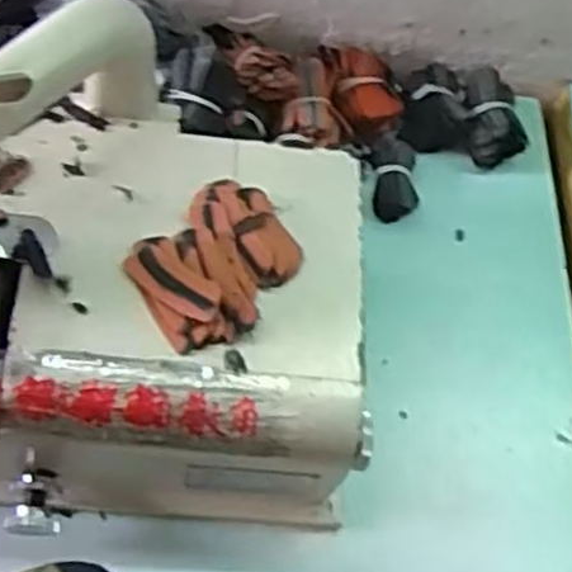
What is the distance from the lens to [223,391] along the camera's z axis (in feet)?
1.885

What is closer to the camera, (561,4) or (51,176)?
(51,176)

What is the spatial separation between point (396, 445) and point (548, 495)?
12.2cm

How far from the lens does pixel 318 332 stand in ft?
1.995

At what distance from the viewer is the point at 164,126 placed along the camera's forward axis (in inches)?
25.83

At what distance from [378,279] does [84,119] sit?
287 millimetres

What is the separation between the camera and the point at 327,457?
602mm

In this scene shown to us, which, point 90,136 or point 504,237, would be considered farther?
point 504,237

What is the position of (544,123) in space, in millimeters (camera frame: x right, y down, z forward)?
(248, -156, 904)

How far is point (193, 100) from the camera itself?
761 mm

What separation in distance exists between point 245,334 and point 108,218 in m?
0.122

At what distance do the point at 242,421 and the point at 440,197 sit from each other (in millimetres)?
347

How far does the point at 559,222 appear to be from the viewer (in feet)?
2.807

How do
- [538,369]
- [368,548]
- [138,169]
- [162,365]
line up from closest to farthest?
[162,365]
[138,169]
[368,548]
[538,369]

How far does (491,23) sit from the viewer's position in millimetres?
839

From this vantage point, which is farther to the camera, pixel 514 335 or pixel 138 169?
pixel 514 335

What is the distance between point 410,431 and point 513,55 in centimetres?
36.8

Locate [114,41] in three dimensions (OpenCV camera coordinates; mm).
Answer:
(-105, -150, 559)

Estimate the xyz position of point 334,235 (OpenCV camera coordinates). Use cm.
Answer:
(3.3, -3.5, 64.0)

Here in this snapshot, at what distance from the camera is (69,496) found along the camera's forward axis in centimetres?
65.8

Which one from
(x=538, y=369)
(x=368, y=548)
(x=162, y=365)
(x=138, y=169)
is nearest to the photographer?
(x=162, y=365)

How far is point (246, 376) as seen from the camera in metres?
0.582

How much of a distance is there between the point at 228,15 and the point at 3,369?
15.90 inches
